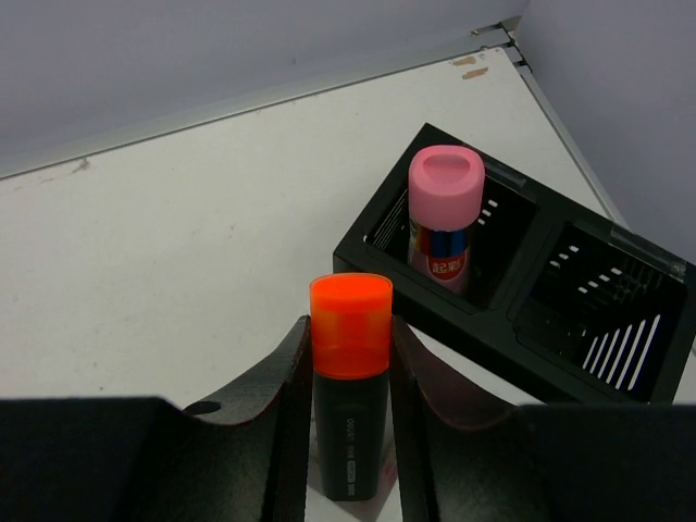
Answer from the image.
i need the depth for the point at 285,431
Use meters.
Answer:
0.075 meters
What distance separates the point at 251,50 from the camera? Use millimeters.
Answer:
410 millimeters
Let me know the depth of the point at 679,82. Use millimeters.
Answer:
346 millimeters
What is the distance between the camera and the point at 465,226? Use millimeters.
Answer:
248 millimeters
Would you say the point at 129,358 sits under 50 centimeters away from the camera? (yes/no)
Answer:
yes
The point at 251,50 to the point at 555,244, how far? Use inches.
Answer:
13.2 inches
